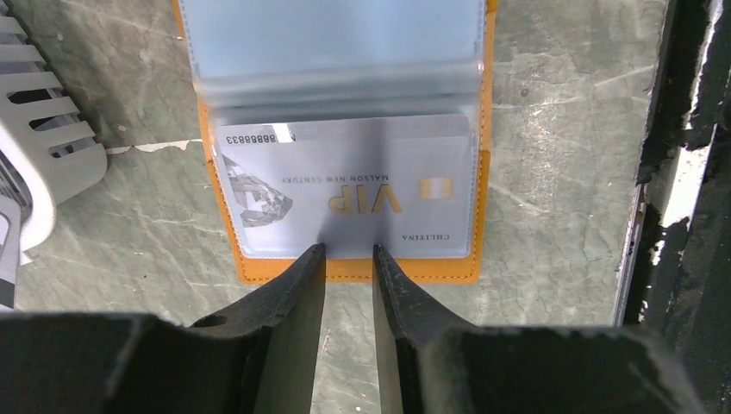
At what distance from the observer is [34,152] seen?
0.117 meters

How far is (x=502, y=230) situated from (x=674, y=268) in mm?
68

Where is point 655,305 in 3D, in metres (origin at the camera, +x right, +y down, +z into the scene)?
(0.120, 0.040, 0.151)

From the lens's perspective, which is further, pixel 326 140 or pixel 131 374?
pixel 326 140

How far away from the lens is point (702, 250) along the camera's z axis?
0.140 m

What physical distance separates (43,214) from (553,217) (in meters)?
0.178

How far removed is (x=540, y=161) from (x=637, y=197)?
3.9cm

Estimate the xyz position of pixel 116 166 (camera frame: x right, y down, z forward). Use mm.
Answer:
(-104, -18, 155)

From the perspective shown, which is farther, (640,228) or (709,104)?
(640,228)

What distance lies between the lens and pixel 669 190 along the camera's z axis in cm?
13.3

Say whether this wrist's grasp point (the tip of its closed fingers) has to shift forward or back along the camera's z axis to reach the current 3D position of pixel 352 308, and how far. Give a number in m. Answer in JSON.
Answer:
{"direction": "forward", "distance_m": 0.022}

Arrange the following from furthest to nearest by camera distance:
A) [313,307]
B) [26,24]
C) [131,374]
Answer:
[26,24], [313,307], [131,374]

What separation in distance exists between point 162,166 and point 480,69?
0.128m

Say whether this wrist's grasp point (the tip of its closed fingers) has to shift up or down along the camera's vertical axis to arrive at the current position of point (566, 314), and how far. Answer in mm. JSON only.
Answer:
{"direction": "down", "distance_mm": 28}

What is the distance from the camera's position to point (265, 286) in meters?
0.099

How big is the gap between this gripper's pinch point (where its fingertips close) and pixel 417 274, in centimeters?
3.0

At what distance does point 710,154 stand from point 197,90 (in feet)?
0.581

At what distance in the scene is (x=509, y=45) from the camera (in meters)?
0.120

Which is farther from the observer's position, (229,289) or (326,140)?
(229,289)

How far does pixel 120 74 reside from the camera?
0.139 meters

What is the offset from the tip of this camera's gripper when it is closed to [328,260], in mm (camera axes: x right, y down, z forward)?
(-9, 4, 4)

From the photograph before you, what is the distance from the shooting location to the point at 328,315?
174 millimetres

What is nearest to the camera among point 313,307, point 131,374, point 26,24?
point 131,374

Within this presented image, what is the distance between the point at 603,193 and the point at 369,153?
0.089 metres

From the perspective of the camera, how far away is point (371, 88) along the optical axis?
11.8 cm

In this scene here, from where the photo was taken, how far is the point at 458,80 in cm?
11.5

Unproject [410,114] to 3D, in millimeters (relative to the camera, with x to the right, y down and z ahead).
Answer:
(15, -31, 120)
